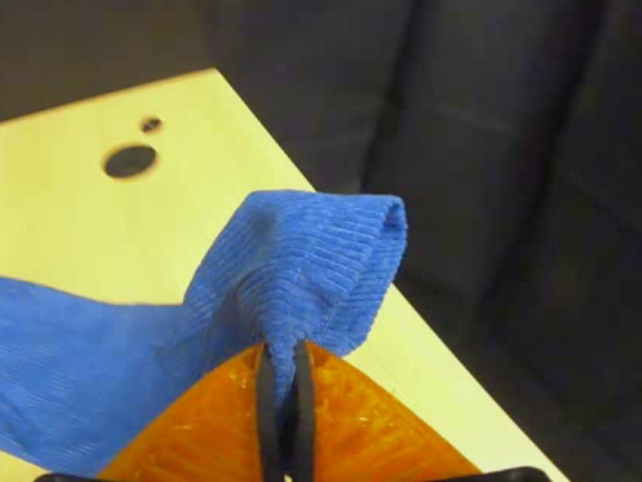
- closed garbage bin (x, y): Not in the image.
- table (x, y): x=28, y=193
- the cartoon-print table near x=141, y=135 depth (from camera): No cartoon-print table in this image.
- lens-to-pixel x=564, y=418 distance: 31.7 inches.
